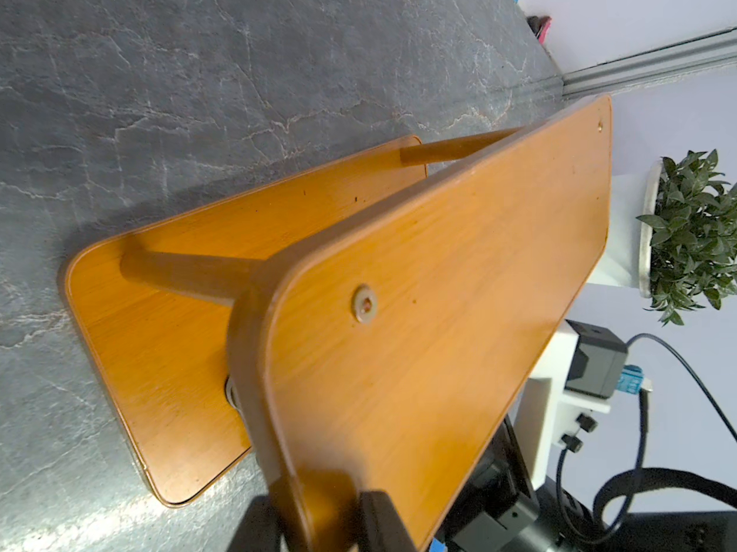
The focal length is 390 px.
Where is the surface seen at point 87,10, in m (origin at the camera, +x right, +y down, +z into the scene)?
(-0.121, -0.107, 0.158)

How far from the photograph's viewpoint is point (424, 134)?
1.243ft

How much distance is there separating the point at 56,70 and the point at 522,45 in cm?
55.6

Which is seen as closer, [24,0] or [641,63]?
[24,0]

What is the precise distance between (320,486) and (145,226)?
0.15 metres

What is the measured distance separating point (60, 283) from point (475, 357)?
0.17 m

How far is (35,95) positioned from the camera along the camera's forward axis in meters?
0.14

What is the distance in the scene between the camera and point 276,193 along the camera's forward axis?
0.24 meters

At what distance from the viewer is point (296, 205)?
24.9 cm

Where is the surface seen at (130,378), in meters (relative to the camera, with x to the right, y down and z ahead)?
(-0.112, 0.045, 0.169)

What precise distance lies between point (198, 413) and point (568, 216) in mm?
210

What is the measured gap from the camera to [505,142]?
15.4cm

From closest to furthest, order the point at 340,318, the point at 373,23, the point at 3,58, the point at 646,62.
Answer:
the point at 340,318
the point at 3,58
the point at 373,23
the point at 646,62

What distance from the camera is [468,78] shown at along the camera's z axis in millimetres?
441

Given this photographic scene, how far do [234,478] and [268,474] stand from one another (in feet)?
0.61

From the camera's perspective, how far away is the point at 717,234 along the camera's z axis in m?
0.49

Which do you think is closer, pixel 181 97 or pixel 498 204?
pixel 498 204

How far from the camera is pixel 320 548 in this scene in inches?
3.05

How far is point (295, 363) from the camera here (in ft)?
0.23

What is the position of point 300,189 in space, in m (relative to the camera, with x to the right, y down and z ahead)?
(-0.045, -0.051, 0.251)

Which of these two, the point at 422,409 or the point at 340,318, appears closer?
the point at 340,318

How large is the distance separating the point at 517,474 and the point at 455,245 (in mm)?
169

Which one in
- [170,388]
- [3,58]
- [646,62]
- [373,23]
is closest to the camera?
[3,58]
